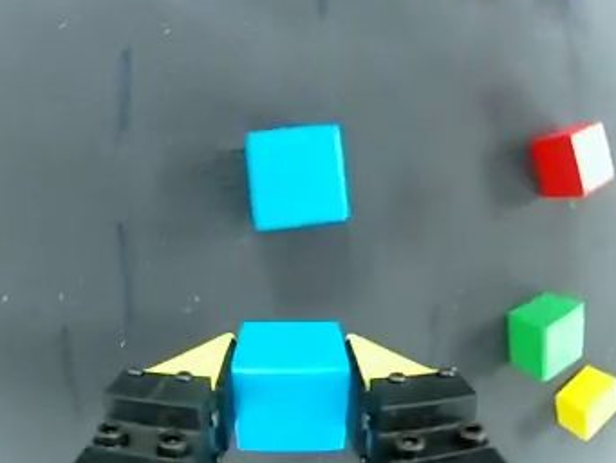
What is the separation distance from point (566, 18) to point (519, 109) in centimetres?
8.7

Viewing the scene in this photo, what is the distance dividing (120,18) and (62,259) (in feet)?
0.345

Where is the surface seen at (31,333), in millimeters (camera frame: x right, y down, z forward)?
(-120, 49, 131)

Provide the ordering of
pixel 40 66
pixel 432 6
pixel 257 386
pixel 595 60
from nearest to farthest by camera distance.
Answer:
1. pixel 257 386
2. pixel 40 66
3. pixel 432 6
4. pixel 595 60

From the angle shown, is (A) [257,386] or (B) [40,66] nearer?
(A) [257,386]

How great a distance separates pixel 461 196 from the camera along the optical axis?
160 millimetres

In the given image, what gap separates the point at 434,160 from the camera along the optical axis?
0.156m

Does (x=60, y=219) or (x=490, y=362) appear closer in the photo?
(x=60, y=219)

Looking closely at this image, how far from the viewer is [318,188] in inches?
4.66

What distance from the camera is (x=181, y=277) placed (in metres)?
0.142

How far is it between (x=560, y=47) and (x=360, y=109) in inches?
5.52

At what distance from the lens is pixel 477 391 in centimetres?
17.0

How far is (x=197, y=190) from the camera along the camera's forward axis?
14.1cm

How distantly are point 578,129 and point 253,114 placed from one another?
5.95 inches

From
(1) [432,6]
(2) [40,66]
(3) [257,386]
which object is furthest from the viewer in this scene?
(1) [432,6]

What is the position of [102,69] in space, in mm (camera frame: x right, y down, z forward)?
(-85, -65, 130)

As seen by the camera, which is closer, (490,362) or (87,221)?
(87,221)

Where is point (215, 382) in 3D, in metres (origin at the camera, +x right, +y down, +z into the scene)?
(-0.020, 0.034, 0.078)

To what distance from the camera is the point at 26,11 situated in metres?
0.119

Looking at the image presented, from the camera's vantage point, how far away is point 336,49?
5.75 inches

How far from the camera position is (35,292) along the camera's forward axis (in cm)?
13.1

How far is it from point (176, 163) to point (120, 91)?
0.039 m

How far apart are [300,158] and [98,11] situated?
4.52 inches
